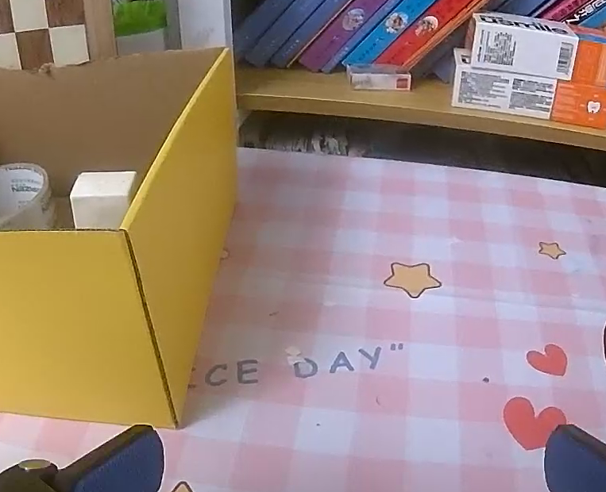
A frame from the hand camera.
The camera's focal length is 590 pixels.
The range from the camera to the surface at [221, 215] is 38.4 cm.
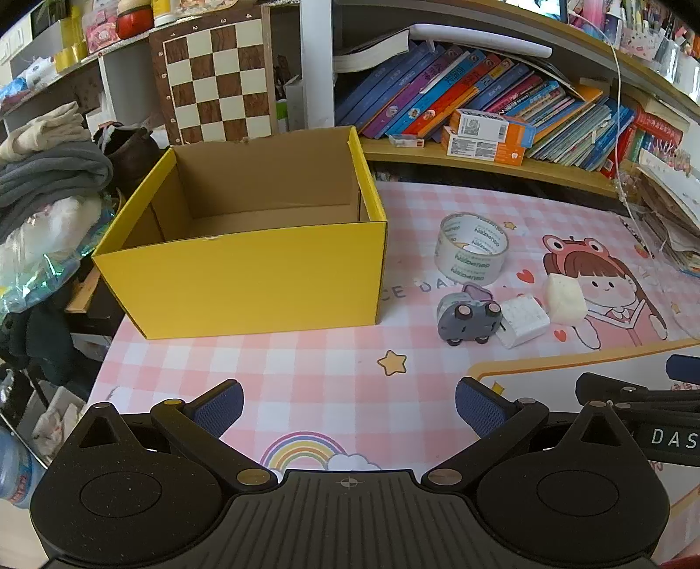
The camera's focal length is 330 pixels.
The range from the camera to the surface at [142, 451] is 6.0 cm.
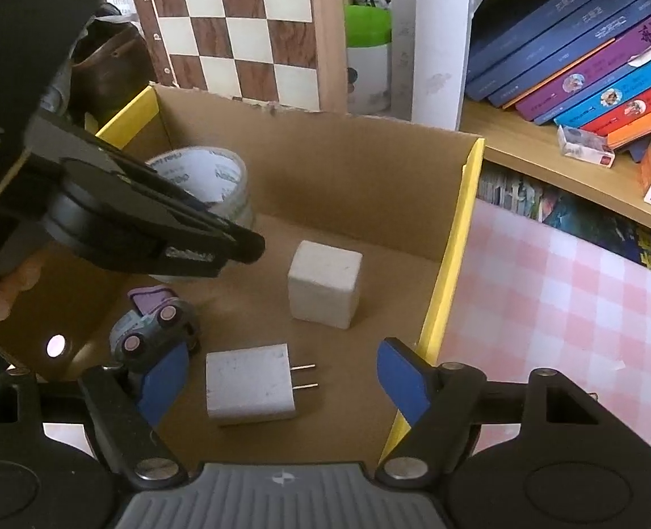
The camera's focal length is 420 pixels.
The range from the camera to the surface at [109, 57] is 29.5 cm.
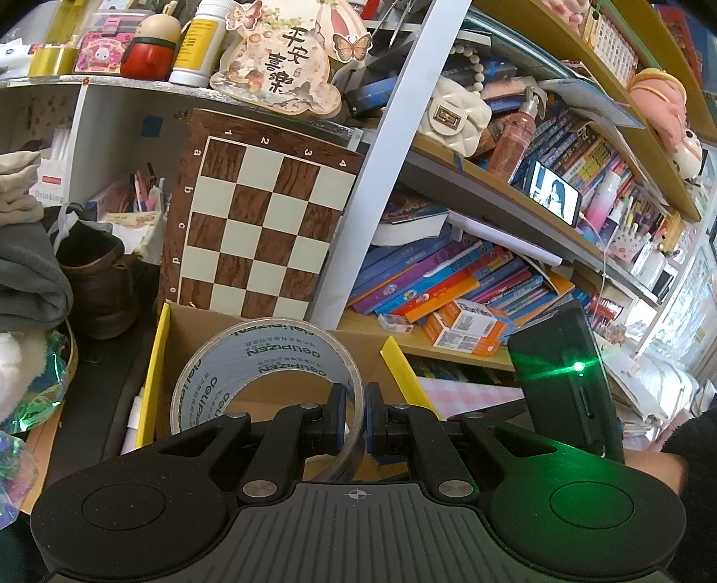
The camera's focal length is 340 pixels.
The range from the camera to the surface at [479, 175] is 39.8 cm.
